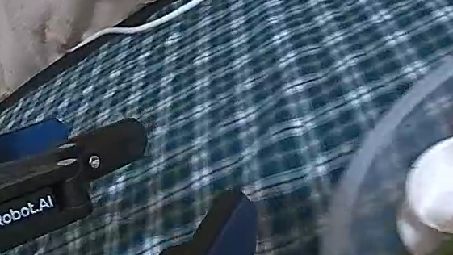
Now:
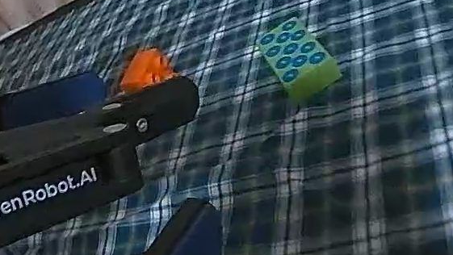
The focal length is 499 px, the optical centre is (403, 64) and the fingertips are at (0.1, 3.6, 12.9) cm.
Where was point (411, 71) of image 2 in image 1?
[188, 136]
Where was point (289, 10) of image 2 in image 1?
[120, 108]
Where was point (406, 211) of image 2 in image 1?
[173, 227]
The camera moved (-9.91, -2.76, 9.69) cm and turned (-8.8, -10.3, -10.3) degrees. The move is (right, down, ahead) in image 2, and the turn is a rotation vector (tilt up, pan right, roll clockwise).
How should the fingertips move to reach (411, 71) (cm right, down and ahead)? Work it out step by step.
In image 1: (188, 136)
Lens distortion: too large to triangulate
Depth by eye ~ 25.8 cm
Right of the camera = (x - centre x) * depth / focal length = (411 - 403) * 25.8 / 499 = 0.4 cm
Down from the camera = (y - centre y) * depth / focal length = (71 - 64) * 25.8 / 499 = 0.4 cm
From the fingertips = (right, down, depth) - fingertips = (0.4, 0.4, 25.8) - (0.1, 3.6, 12.9) = (0.3, -3.2, 12.9) cm
Between the fingers? no
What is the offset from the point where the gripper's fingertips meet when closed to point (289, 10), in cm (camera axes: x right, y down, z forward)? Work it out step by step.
In image 1: (120, 108)
Lens distortion: too large to triangulate
Depth by eye ~ 34.2 cm
Right of the camera ~ -8.0 cm
Down from the camera ~ -3.8 cm
From the fingertips = (right, down, depth) - fingertips = (-8.0, -3.8, 34.2) - (0.1, 3.6, 12.9) = (-8.1, -7.4, 21.3) cm
Between the fingers? no
